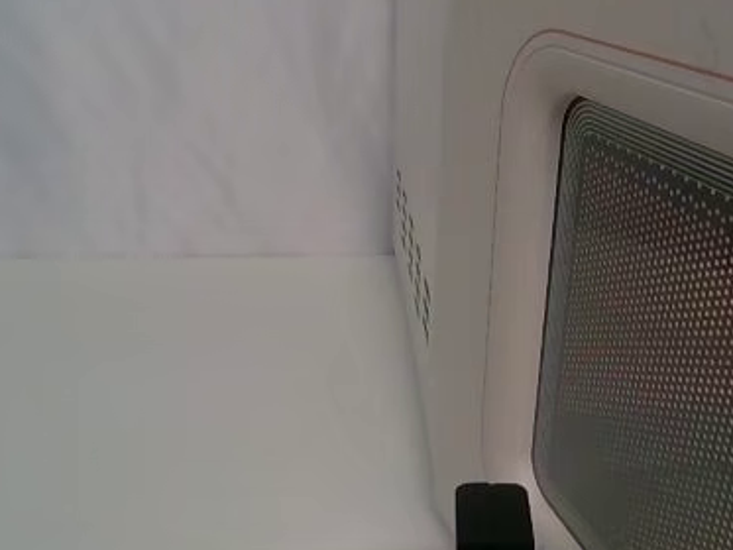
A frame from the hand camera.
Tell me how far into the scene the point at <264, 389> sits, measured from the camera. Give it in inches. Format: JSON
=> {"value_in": 16.6}
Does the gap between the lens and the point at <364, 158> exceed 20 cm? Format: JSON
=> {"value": true}
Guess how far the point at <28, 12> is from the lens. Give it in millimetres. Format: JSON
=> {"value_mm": 495}
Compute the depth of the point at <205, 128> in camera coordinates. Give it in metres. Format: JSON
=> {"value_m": 0.532}
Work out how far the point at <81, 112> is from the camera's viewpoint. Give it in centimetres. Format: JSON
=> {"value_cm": 52.5}
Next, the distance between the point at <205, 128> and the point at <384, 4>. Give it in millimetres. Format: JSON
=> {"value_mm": 145}
